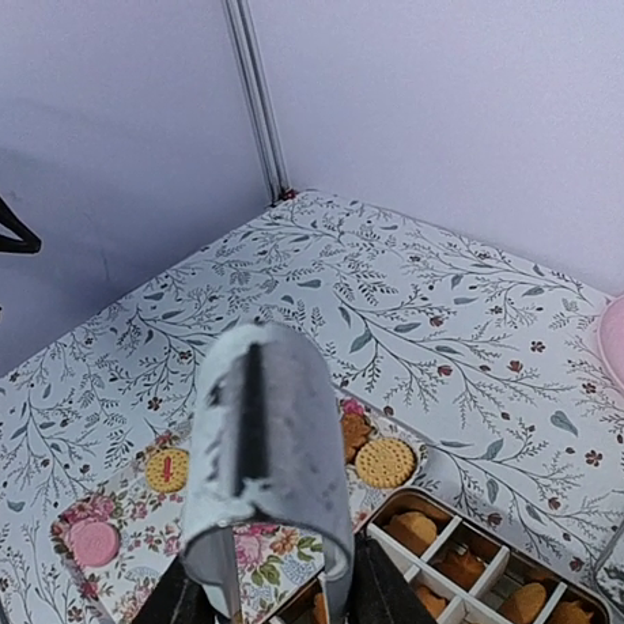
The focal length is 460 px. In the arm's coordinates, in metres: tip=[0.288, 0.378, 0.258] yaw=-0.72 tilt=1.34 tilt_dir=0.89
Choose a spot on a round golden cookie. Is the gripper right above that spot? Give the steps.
Round golden cookie: pixel (386, 461)
Where the gripper would land: (281, 560)
Error right in the image: about 0.044 m
Error up in the image: about 0.171 m
Image right, in the arm's axes = (cos(yaw), sin(yaw)) = (cos(-0.72), sin(-0.72)) = (0.752, -0.659)
Image up, in the arm's axes = (-sin(yaw), cos(yaw)) = (0.659, 0.752)
Move = error right * image right + error up * image up = 0.044 * (0.752, -0.659) + 0.171 * (0.659, 0.752) = (0.146, 0.100) m
New position = tip + move = (0.288, 0.378) + (0.146, 0.100) = (0.434, 0.478) m
Distance to move = sqrt(0.146^2 + 0.100^2) = 0.177 m
Lined up (within 0.02 m)? 0.177 >= 0.02, so no
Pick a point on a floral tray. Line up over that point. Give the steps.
Floral tray: pixel (278, 556)
Where the gripper would land: (281, 560)
Error right in the image: about -0.051 m
Error up in the image: about 0.105 m
Image right, in the arm's axes = (cos(yaw), sin(yaw)) = (cos(-0.72), sin(-0.72)) = (0.752, -0.659)
Image up, in the arm's axes = (-sin(yaw), cos(yaw)) = (0.659, 0.752)
Move = error right * image right + error up * image up = -0.051 * (0.752, -0.659) + 0.105 * (0.659, 0.752) = (0.031, 0.113) m
New position = tip + move = (0.288, 0.378) + (0.031, 0.113) = (0.319, 0.491) m
Distance to move = sqrt(0.031^2 + 0.113^2) = 0.117 m
Lined up to begin with (within 0.02 m)? 0.117 >= 0.02, so no
